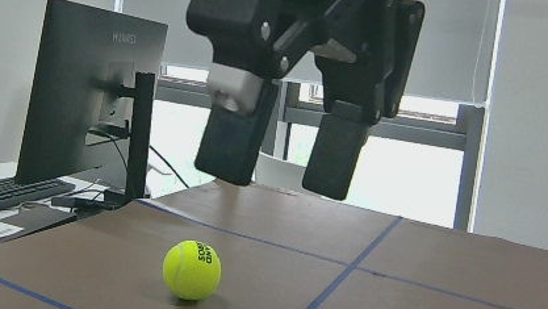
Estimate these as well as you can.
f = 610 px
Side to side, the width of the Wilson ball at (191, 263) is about 6.5 centimeters.
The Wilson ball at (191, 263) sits 69.5 centimeters from the camera.
